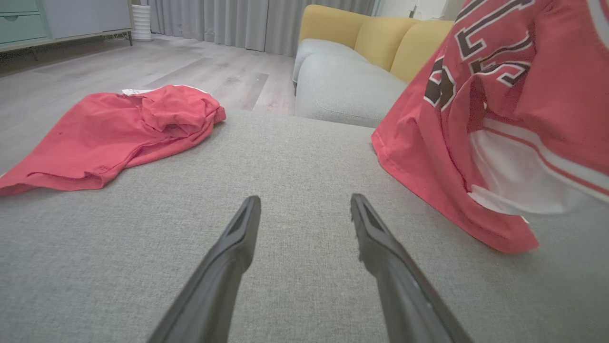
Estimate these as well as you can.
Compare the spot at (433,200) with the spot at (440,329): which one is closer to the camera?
The spot at (440,329)
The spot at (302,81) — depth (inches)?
45.2 inches
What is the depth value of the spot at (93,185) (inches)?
9.0 inches
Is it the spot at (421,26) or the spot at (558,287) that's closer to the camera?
The spot at (558,287)
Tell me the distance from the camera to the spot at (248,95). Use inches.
66.0 inches
